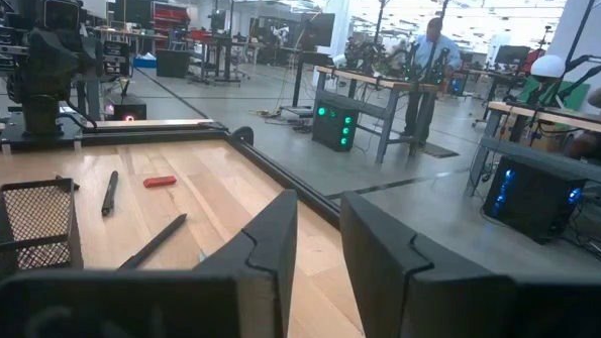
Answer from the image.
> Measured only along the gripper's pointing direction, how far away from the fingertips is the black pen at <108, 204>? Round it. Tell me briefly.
12in ahead.
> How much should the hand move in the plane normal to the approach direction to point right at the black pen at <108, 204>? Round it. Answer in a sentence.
It's 10in left and 6in down in the gripper's frame.
